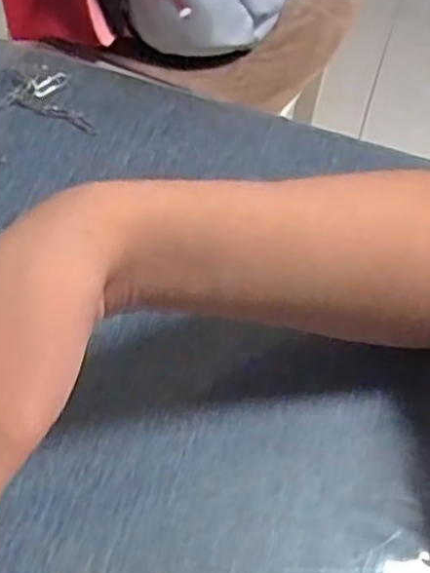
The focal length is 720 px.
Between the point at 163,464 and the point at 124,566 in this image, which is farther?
the point at 163,464

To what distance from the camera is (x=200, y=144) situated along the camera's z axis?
520 millimetres

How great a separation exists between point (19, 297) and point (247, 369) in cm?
19.7

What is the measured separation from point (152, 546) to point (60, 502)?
0.049 metres

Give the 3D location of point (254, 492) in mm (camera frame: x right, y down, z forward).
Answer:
(20, 103, 354)

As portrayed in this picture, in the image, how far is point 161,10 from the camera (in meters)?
1.049

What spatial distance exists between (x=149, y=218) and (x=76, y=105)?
29.5 centimetres

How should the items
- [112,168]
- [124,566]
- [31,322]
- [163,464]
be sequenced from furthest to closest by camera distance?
[112,168] → [163,464] → [124,566] → [31,322]

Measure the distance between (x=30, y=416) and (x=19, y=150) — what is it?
0.306 meters

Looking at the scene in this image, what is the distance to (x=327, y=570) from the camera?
334 mm

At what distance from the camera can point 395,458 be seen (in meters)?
0.377

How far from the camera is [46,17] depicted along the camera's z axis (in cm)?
104.1

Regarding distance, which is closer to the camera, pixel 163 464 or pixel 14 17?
pixel 163 464

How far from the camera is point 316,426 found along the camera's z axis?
0.383 m

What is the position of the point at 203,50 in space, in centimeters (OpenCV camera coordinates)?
(-2.0, -33.7, 108.5)

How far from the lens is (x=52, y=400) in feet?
0.742

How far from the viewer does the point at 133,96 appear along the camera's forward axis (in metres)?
0.541

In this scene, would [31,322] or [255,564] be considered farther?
[255,564]

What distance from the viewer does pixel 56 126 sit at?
0.507m

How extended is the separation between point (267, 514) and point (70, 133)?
0.968 feet

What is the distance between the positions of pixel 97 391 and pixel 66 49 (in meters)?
0.831

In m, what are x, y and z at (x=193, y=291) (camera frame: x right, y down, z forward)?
(-0.009, 0.003, 0.286)

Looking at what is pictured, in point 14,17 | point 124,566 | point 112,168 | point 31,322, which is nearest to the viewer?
point 31,322
